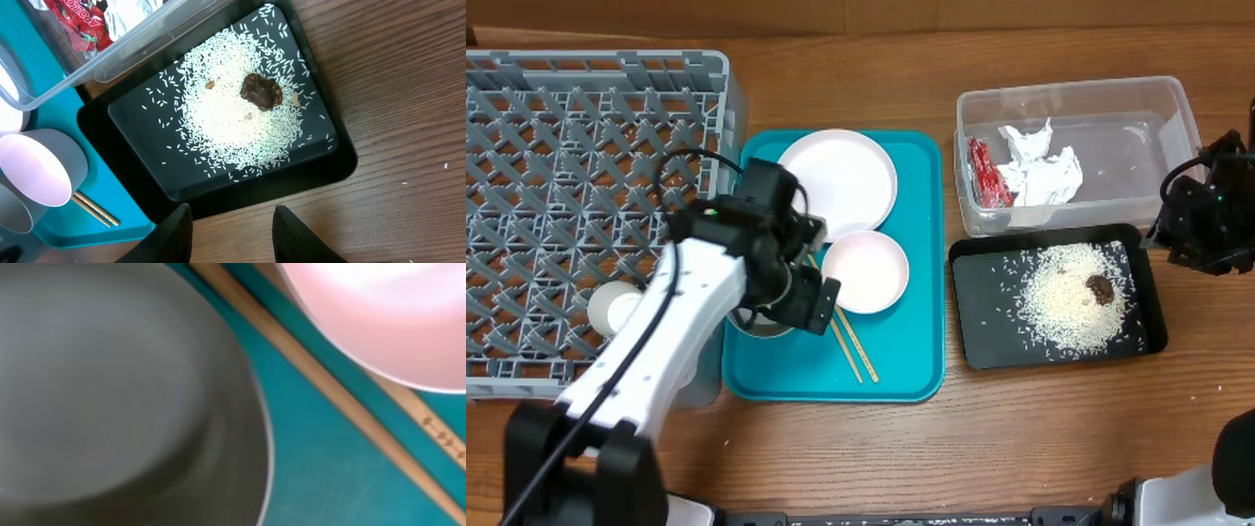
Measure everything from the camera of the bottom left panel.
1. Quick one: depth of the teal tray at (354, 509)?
The teal tray at (354, 509) sits about 18.6 cm away.
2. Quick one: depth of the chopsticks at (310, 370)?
The chopsticks at (310, 370) sits about 16.9 cm away.
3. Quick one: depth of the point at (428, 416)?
The point at (428, 416) sits about 17.3 cm away.
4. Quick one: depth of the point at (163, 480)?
The point at (163, 480) sits about 17.7 cm away.
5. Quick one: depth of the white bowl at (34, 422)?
The white bowl at (34, 422) sits about 17.1 cm away.
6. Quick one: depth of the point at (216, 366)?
The point at (216, 366) sits about 16.2 cm away.
